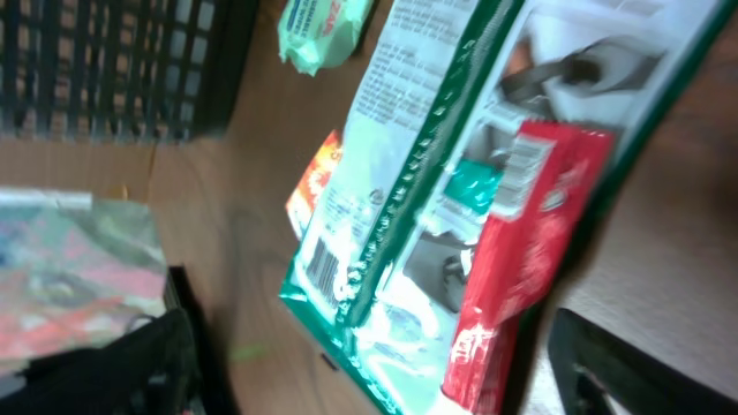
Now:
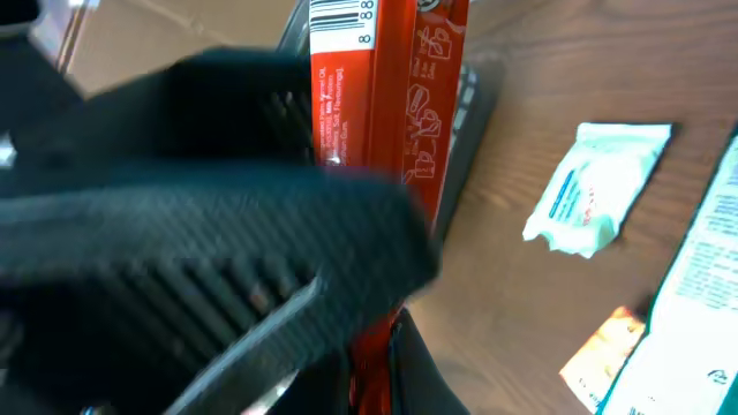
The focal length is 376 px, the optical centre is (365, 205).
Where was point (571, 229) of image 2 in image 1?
[308, 43]
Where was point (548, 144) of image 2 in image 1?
out of view
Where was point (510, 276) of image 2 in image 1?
[282, 110]
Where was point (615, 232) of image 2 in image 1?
[354, 42]
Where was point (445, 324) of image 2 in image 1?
[239, 170]
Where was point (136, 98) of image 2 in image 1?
moved
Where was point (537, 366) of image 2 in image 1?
hidden
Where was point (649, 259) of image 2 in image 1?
hidden
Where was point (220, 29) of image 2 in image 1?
out of view
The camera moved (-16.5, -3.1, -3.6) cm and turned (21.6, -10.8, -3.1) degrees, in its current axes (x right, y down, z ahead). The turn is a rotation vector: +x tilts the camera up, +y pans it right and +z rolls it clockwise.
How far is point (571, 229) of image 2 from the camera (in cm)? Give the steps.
Match in image 1: (308, 43)
Lens distortion: small
Without the rotation = (308, 43) rotated by (-21.6, 10.8, 3.1) degrees = (386, 194)
Shift in x = 386 − 571 = -185 px
Pixels from centre = 386 − 365 = 21 px
Depth = (focal length × move right − pixels from centre × move ahead) / shift = (376 × (-16.5) − 21 × (-3.6)) / (-185) = (-6204 − (-75.6)) / (-185) = -6128.4 / (-185) = 33.1 cm
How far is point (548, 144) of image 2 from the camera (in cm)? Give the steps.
Match in image 1: out of view, so can't triangulate
Depth ≈ 41.7 cm
